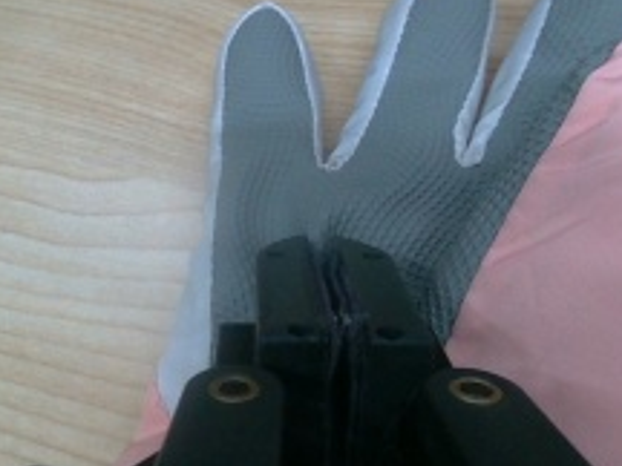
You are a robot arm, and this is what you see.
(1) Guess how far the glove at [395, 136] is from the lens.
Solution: Roughly 14.1 cm.
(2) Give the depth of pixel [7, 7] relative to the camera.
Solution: Roughly 18.9 cm.
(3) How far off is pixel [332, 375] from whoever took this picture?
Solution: Roughly 8.1 cm.
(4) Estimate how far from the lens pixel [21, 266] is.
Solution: Roughly 14.7 cm.
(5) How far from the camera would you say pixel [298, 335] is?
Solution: Roughly 7.9 cm.
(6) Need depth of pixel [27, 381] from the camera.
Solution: Roughly 13.4 cm.
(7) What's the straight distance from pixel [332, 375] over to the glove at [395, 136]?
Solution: Roughly 7.4 cm.
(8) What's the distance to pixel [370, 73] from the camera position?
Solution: Roughly 15.4 cm.
